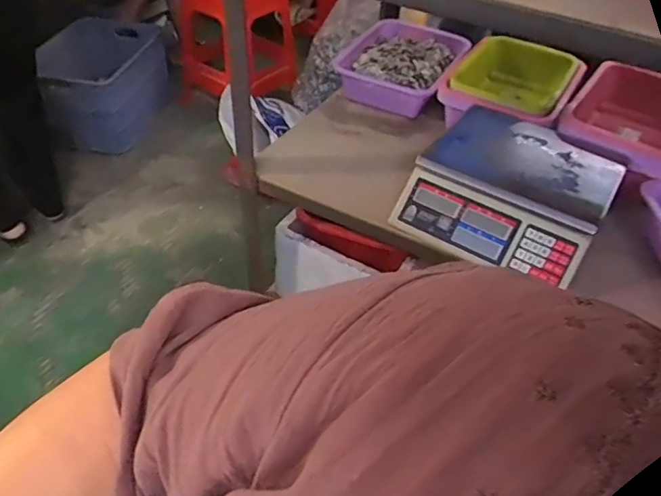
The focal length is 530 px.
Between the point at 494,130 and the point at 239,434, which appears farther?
the point at 494,130

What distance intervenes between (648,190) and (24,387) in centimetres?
139.4

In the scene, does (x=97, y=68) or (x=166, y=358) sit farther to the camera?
(x=97, y=68)

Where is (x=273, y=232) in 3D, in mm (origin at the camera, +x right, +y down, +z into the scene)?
(-119, -33, 1105)

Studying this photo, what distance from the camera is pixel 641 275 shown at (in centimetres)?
80.8

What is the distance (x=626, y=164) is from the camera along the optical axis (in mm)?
902

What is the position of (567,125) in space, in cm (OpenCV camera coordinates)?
(42.3, -21.8, 95.2)

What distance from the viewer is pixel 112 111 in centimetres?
179.6

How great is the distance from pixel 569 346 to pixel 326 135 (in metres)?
0.96

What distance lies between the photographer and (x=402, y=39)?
4.003 ft

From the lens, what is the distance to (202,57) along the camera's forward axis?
1982 millimetres

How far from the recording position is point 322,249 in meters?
1.05

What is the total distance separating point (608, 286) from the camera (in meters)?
0.79

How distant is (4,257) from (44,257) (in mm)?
101

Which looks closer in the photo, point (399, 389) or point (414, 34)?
point (399, 389)

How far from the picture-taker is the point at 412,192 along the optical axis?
2.808 ft

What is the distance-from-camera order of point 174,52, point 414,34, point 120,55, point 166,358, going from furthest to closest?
point 174,52 → point 120,55 → point 414,34 → point 166,358

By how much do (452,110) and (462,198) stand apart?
29.4 cm

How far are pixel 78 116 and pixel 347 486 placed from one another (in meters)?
1.91

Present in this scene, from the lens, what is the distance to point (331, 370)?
0.614 feet

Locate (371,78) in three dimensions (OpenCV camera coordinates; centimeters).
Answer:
(8.3, -34.3, 107.6)

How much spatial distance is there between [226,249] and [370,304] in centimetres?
138.5

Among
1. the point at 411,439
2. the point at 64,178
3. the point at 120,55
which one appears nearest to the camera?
the point at 411,439
